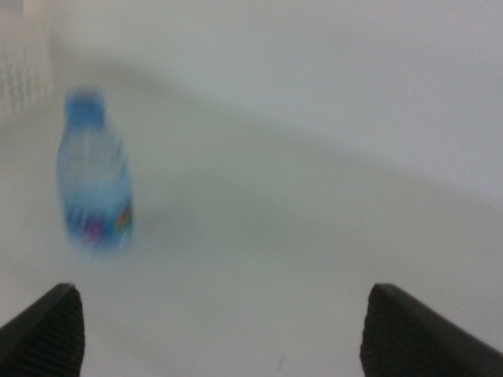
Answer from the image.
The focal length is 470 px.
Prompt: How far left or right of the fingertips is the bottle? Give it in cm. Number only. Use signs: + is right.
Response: -9.0

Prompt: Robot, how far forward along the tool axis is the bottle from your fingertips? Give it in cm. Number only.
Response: 26.8

